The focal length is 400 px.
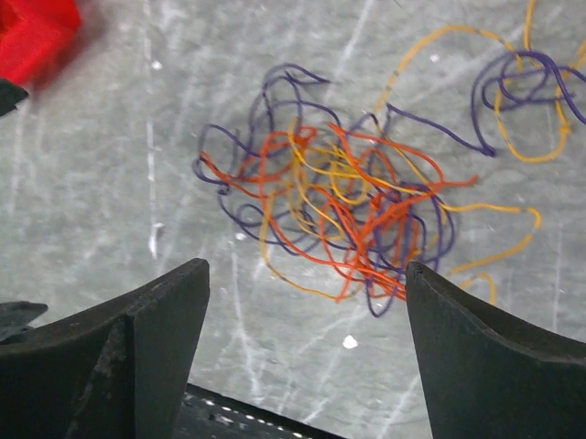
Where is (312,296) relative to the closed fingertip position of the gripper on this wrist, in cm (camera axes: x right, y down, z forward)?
(0.9, 3.5, 12.1)

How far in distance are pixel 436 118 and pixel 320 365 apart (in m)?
0.179

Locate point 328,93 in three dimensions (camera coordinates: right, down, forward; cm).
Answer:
(2.2, -7.7, 24.3)

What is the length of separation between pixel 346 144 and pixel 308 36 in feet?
0.234

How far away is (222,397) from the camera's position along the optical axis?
1.067ft

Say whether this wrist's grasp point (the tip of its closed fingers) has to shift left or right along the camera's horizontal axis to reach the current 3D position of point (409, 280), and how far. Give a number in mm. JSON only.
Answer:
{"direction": "right", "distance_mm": 36}

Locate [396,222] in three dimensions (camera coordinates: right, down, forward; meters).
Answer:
(0.063, 0.002, 0.235)

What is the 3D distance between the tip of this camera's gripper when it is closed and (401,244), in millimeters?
106

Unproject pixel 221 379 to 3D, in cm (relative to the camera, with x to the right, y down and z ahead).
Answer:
(-5.7, 12.7, 32.1)

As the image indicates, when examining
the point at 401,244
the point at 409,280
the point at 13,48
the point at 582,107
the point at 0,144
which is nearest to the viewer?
the point at 409,280

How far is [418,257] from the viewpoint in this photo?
9.13 inches

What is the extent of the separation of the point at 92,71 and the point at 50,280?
0.685 feet

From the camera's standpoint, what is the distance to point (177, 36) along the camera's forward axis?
290mm

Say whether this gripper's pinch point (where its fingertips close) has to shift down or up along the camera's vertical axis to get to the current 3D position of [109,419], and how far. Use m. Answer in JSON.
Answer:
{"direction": "down", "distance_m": 0.022}

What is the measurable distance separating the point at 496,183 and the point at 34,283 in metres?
0.438

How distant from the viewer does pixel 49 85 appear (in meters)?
0.362

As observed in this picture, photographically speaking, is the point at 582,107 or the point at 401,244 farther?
the point at 401,244

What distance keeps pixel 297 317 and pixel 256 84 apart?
16.1cm

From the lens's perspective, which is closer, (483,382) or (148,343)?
(483,382)

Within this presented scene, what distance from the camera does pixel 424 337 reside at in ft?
0.380

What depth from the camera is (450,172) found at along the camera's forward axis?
0.216 m

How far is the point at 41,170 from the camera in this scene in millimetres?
386

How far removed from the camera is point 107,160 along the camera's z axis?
34.3 cm

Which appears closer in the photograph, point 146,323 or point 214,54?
point 146,323

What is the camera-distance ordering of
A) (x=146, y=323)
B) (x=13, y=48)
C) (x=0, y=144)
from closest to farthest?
(x=146, y=323) → (x=13, y=48) → (x=0, y=144)

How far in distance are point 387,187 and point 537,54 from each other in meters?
0.102

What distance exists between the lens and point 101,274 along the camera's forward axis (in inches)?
14.55
